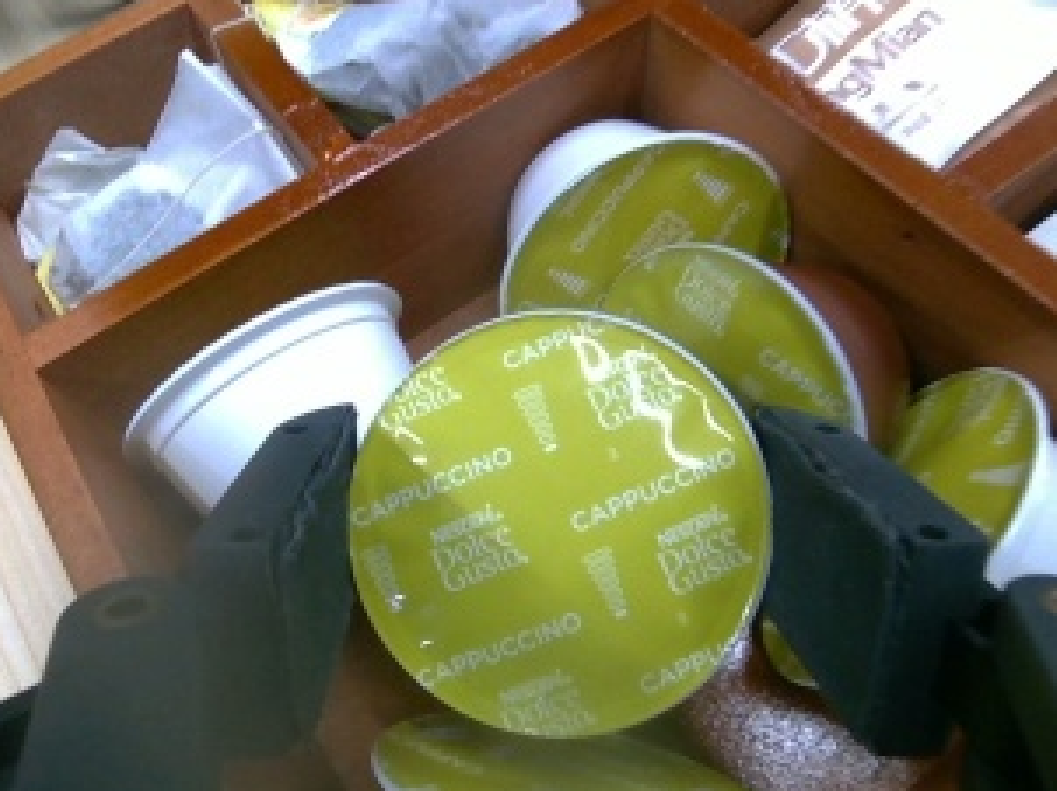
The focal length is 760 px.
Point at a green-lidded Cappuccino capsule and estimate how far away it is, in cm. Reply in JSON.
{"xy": [565, 509], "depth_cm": 8.5}
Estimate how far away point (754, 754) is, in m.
0.126
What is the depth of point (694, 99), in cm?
13.7
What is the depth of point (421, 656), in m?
0.086
